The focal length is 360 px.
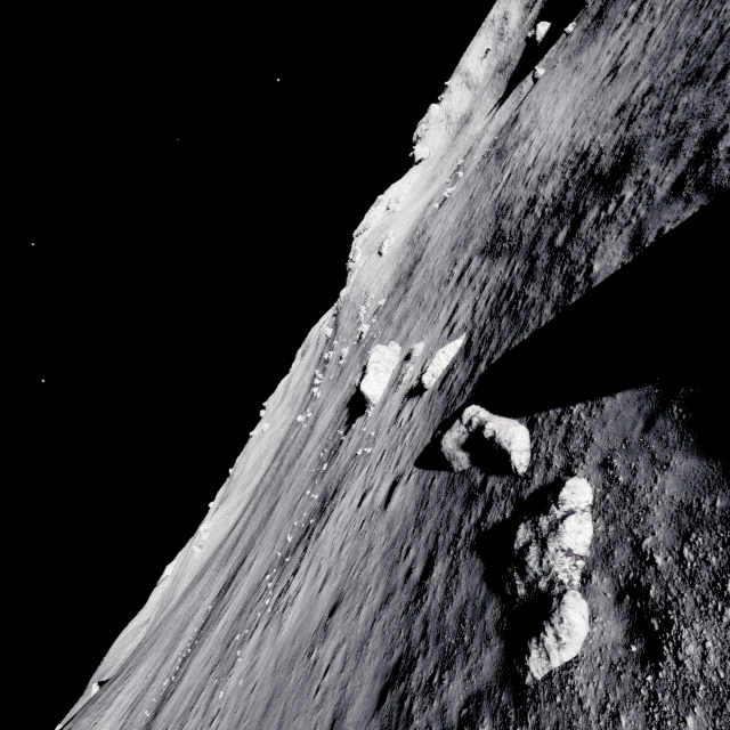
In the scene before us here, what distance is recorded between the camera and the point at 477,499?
9023mm

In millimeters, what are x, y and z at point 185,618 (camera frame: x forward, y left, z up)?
(51625, 25409, -35896)

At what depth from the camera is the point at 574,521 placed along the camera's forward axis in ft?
19.0

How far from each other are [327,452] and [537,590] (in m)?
28.3

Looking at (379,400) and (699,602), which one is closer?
(699,602)

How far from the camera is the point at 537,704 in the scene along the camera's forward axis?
16.2 feet

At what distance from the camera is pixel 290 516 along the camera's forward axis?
102 feet

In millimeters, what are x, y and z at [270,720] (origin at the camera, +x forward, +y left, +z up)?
(12641, 3259, -12305)

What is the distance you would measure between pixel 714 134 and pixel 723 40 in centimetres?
555

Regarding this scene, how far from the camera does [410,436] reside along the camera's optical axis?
16703 millimetres

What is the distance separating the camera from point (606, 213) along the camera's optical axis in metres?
11.2

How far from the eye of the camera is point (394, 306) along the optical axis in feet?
169

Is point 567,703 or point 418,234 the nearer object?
point 567,703

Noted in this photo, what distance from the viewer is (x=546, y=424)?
8086mm

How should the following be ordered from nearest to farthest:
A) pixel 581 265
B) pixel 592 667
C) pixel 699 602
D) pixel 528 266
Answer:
pixel 699 602 → pixel 592 667 → pixel 581 265 → pixel 528 266

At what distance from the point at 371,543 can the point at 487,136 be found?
255ft

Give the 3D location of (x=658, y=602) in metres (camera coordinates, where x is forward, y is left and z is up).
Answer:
(4.29, -3.45, -2.79)

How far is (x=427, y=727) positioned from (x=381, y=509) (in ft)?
27.1

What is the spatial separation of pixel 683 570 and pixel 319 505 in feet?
72.0

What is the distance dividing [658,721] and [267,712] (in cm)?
1460

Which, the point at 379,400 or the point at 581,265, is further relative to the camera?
the point at 379,400

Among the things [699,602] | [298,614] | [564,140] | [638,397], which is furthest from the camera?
[564,140]

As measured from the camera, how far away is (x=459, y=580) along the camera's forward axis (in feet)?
26.1
